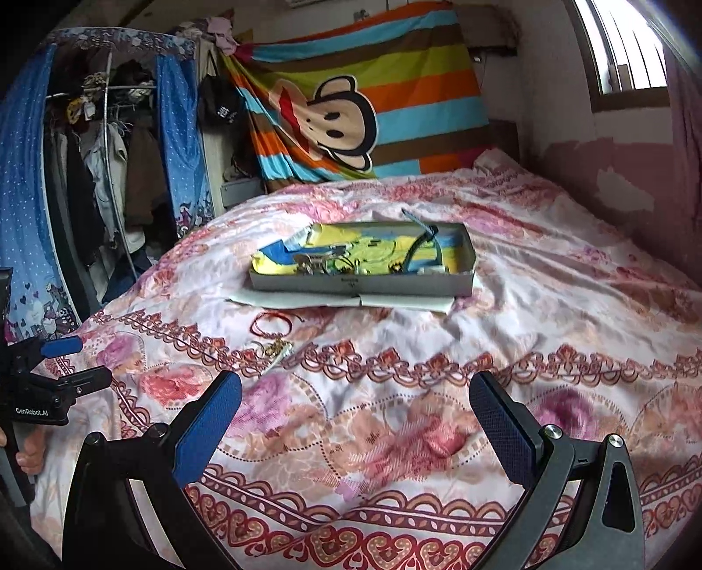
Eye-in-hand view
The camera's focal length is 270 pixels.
The striped monkey blanket seen at 351,110 is at a depth of 139.0 centimeters.
The camera is separated from the surface at 423,241 by 34.1 centimeters.
The estimated depth of the shallow grey box seen at 364,283 from the camera is 36.4 centimeters.
In this image, the depth of the surface at 414,225 is roughly 54.6 centimeters.
The scene depth at the surface at 181,193 is 106.0 centimeters.
Of the surface at 211,414 and the surface at 496,246, the camera is closer to the surface at 211,414.
